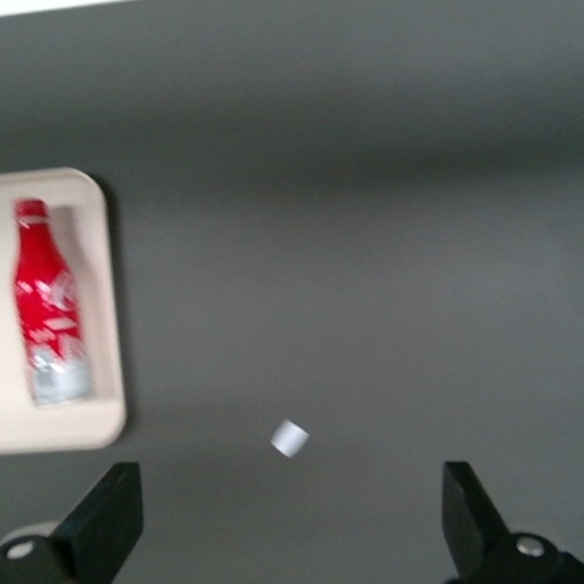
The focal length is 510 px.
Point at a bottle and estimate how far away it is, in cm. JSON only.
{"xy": [44, 285], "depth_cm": 46.3}
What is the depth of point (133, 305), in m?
0.504
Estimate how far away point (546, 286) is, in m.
0.477
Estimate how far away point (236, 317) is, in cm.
49.4
